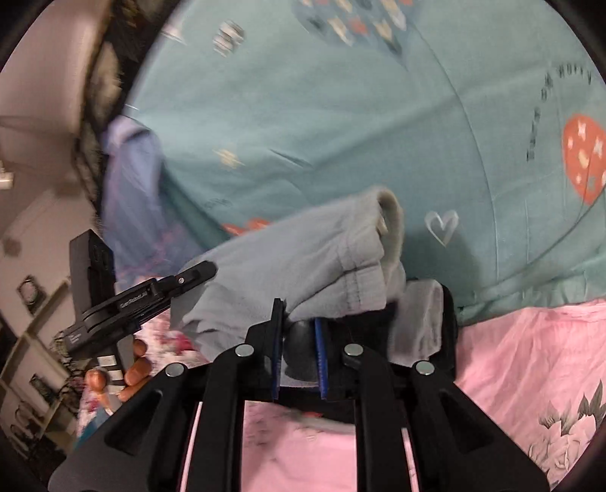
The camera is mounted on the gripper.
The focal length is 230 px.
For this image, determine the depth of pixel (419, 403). That's 54 millimetres.
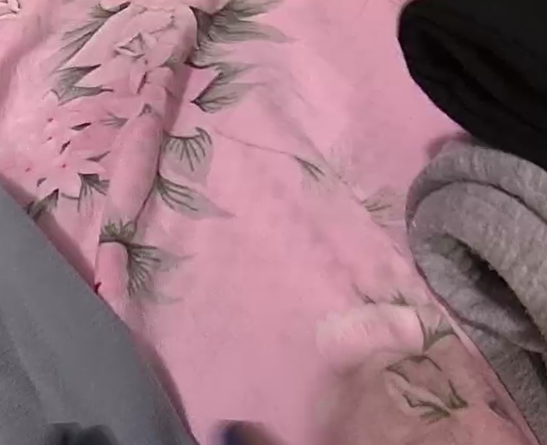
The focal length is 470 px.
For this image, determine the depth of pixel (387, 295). That's 138 millimetres.
